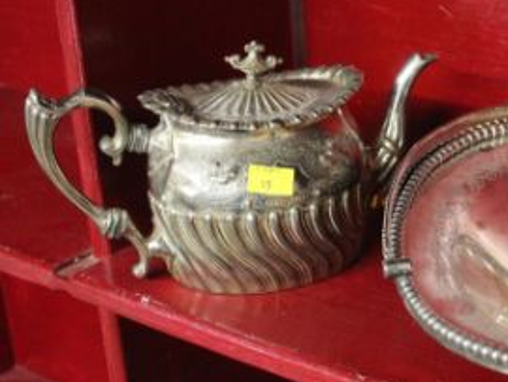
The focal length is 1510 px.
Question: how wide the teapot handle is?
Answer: 0.064 metres

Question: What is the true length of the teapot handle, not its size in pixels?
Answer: 0.125 metres

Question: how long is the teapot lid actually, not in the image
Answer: 0.129 metres

